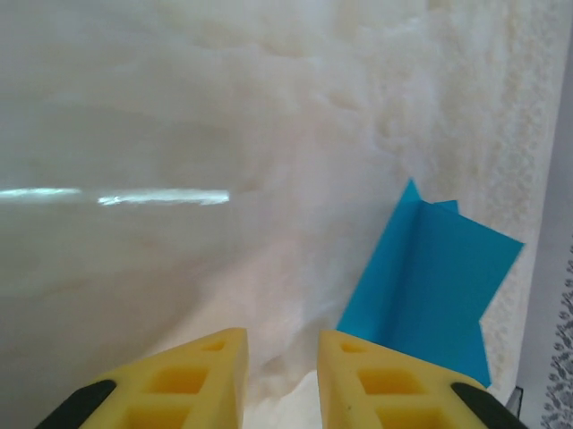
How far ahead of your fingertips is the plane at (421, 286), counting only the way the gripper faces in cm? ~8 cm.
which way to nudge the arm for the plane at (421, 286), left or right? Right.
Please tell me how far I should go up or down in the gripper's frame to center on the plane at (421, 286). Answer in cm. Down: 4 cm.
